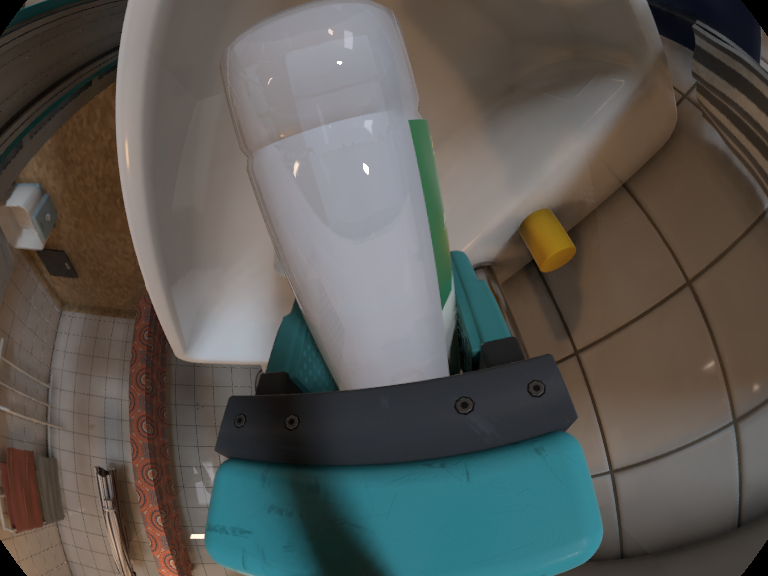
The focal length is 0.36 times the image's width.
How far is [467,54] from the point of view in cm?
15.7

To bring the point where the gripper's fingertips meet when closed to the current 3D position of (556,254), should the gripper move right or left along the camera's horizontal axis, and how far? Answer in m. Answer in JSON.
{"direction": "right", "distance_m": 0.148}

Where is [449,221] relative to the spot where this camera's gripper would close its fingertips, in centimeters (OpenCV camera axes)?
(6.4, -7.1, 13.8)

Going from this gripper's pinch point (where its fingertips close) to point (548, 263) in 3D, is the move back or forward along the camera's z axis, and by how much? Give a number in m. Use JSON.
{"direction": "forward", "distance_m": 0.087}

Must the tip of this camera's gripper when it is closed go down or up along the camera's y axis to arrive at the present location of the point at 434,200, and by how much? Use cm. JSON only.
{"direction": "up", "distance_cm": 2.6}

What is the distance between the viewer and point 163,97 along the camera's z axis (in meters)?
0.09

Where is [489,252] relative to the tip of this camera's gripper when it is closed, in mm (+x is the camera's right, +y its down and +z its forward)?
(107, -41, 140)

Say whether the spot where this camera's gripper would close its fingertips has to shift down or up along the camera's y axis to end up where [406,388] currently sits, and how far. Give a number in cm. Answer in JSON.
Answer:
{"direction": "down", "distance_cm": 2.1}

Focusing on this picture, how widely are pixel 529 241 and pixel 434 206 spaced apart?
20.4cm

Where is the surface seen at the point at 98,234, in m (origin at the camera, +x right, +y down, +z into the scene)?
(-1.564, -0.293, 0.913)

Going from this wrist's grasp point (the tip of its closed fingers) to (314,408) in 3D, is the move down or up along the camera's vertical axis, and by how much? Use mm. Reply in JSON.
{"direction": "down", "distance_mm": 27}

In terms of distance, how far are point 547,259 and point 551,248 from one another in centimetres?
1.0

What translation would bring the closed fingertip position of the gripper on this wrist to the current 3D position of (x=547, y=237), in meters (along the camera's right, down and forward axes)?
(0.142, -0.048, 0.080)

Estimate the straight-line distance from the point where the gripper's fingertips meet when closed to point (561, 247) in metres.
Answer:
0.17

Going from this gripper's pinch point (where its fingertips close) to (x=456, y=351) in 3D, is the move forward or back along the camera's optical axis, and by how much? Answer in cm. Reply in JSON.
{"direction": "back", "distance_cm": 3.6}

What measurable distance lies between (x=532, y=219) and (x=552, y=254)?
0.04 meters

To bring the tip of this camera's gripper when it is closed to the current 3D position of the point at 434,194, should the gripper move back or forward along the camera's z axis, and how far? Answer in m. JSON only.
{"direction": "back", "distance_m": 0.065}

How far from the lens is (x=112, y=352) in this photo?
4.314ft

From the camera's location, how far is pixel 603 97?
0.421ft

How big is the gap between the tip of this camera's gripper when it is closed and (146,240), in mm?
179
